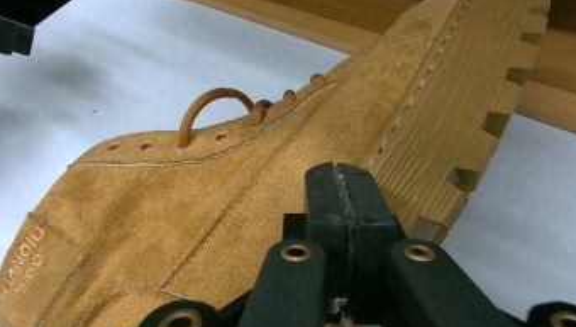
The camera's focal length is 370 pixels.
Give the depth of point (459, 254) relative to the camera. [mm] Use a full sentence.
Point (459, 254) is at a depth of 190 mm.
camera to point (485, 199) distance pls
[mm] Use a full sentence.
The range from the camera to point (485, 199) is 202 mm.
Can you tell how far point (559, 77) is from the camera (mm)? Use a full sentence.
In this image, the depth of point (559, 77) is roughly 233 mm.
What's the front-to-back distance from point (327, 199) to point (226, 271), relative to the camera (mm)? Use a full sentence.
How much farther point (226, 271) is than point (327, 199) from the camera: 52 mm.
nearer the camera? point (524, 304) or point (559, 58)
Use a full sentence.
Between point (524, 304) and point (559, 58), the one more in the foreground is point (524, 304).
